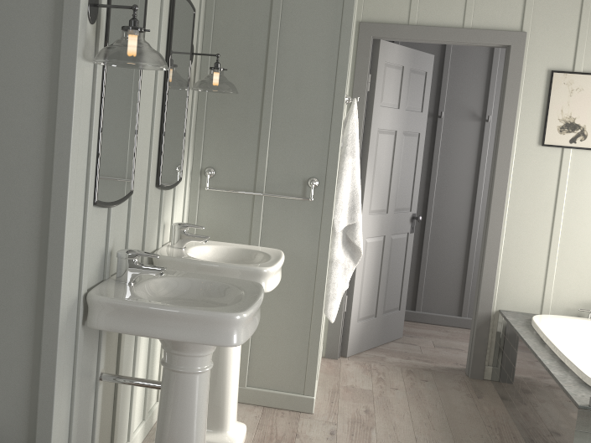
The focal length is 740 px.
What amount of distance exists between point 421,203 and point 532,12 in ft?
6.29

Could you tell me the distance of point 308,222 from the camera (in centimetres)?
388

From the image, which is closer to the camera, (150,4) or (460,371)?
(150,4)

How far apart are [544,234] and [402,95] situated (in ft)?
4.21

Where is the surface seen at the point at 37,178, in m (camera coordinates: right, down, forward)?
(-0.77, -0.13, 2.15)

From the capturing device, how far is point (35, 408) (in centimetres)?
223

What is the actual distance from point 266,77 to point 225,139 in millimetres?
388

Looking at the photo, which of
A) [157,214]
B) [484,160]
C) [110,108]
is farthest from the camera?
[484,160]

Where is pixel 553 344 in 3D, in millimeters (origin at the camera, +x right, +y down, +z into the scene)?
(1323, 634, 4026)

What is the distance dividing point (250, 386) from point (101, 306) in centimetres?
181

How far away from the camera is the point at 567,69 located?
15.4 feet

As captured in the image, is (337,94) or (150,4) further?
(337,94)

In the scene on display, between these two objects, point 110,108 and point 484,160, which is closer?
point 110,108

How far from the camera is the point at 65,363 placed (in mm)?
2297

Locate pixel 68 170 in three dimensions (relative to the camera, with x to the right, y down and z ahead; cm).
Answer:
(-67, -15, 212)

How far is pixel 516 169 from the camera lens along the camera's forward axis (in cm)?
478

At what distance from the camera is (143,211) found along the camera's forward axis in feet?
9.91

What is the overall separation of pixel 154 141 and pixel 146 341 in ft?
3.01

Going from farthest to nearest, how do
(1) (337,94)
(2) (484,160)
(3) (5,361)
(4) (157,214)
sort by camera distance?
(2) (484,160) → (1) (337,94) → (4) (157,214) → (3) (5,361)

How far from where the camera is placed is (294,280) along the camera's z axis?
3.92 m

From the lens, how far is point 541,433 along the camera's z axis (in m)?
3.71

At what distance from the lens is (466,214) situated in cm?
613

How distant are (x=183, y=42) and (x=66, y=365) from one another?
1635mm
